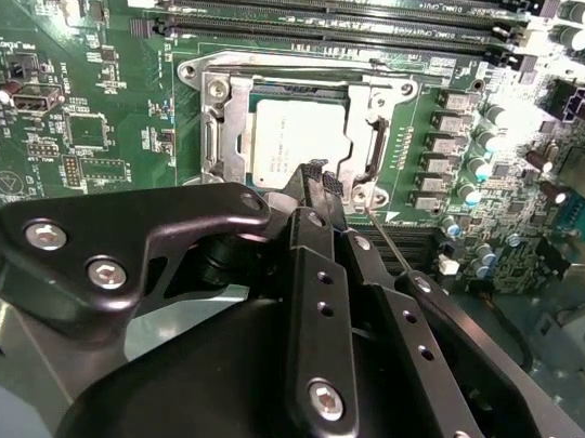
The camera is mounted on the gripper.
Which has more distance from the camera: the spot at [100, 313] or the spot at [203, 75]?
the spot at [203, 75]
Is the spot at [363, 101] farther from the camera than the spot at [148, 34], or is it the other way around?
the spot at [363, 101]
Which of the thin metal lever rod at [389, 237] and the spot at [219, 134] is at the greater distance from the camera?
the thin metal lever rod
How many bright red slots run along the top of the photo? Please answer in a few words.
None; those slots are black.
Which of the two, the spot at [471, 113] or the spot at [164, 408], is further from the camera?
the spot at [471, 113]
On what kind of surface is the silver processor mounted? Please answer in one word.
Motherboard
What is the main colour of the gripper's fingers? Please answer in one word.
Black
